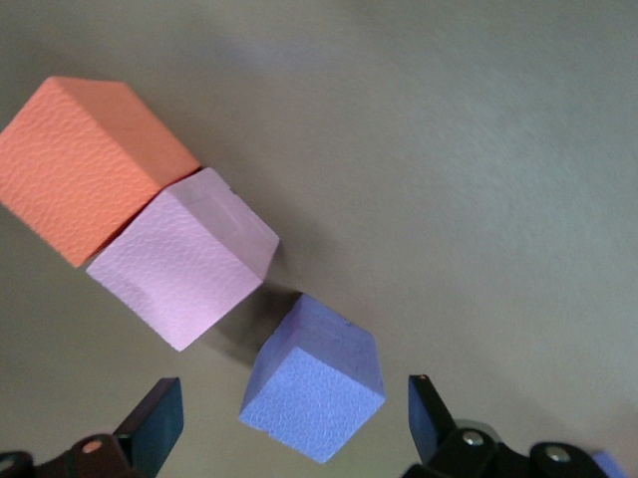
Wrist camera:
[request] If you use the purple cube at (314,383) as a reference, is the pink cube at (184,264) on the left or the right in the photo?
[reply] left
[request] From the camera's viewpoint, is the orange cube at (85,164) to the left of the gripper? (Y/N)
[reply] Y.
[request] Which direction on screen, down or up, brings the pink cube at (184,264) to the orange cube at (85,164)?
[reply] up
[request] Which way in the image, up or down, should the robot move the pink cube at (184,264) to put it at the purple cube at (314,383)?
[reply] down
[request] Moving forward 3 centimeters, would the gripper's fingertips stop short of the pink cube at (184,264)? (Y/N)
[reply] N.
